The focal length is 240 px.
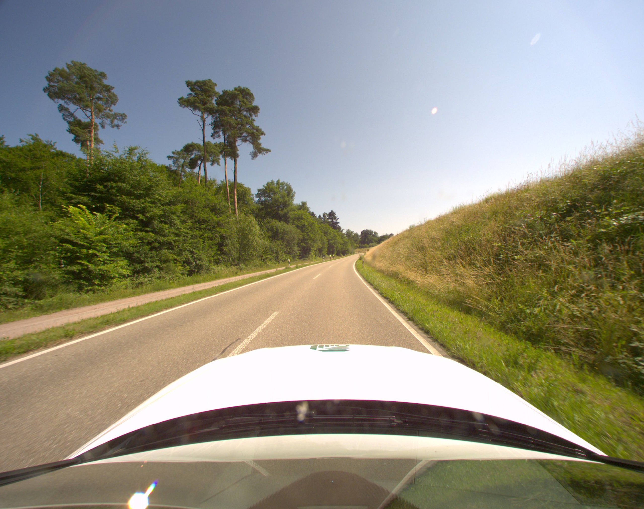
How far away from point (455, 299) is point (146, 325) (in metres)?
8.21

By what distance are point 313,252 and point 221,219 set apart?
44.5m

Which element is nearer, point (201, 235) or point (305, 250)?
point (201, 235)

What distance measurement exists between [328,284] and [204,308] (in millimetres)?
6329

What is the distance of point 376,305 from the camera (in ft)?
23.5

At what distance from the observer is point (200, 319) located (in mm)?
5690

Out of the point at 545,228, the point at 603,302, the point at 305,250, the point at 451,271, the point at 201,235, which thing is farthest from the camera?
the point at 305,250

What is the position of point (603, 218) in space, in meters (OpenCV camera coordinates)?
(6.56, -0.81, 5.71)

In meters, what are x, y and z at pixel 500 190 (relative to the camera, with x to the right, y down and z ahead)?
(10.68, -3.78, 14.79)

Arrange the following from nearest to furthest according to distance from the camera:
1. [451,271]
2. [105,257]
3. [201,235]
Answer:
[451,271], [105,257], [201,235]

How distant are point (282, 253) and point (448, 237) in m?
36.4

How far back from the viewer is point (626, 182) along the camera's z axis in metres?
6.42

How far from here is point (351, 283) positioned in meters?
12.6

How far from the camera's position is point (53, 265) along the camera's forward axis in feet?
35.4

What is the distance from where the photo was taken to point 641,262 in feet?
14.3

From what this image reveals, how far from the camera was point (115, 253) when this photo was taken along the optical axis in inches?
571

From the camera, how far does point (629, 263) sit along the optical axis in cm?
443

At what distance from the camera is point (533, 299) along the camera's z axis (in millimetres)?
4844

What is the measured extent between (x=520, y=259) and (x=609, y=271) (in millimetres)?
2271

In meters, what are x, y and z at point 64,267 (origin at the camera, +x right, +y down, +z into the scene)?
(-13.89, 0.74, 12.79)

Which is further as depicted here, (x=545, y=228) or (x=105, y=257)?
(x=105, y=257)

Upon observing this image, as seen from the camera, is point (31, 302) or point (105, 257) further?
point (105, 257)

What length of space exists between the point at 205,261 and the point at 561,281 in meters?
22.2
